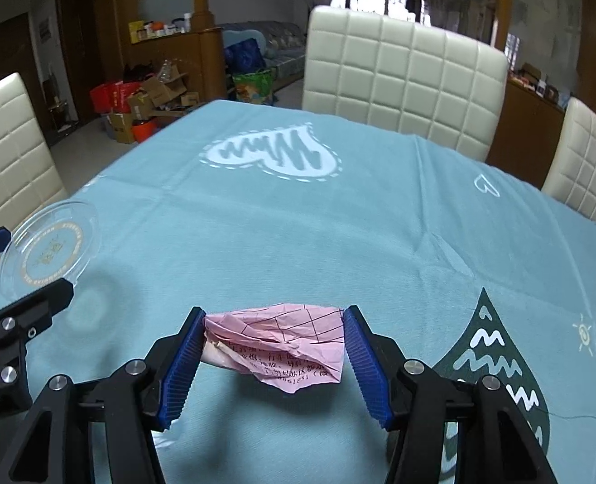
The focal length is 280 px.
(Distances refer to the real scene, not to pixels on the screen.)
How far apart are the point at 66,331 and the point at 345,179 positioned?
29.5cm

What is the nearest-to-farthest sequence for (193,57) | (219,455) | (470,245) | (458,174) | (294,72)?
(219,455) → (470,245) → (458,174) → (193,57) → (294,72)

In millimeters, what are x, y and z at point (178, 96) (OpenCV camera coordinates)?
(-914, -1155, 1832)

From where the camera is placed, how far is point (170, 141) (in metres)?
0.35

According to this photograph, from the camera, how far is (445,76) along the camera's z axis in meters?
0.40

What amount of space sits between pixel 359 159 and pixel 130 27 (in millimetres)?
2595

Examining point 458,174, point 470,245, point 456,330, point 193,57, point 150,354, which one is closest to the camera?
point 150,354

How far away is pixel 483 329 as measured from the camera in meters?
0.17

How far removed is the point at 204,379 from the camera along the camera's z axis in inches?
5.60

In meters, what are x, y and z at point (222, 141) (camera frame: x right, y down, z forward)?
(-0.098, -0.132, 0.341)

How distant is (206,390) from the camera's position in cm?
13.8

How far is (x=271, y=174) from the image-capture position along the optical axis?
0.29 m

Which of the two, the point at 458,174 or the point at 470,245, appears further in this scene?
the point at 458,174

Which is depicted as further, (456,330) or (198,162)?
(198,162)

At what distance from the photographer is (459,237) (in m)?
0.24

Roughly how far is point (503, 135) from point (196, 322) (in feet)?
2.19

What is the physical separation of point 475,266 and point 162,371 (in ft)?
0.82

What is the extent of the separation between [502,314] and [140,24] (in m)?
2.85

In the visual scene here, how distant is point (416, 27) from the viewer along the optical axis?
36.9 cm

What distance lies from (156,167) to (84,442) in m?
0.31

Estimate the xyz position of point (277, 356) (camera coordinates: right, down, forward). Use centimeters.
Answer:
(-0.7, 4.5, 10.4)

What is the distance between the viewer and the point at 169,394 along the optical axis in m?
0.06

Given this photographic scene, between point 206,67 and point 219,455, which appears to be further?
point 206,67
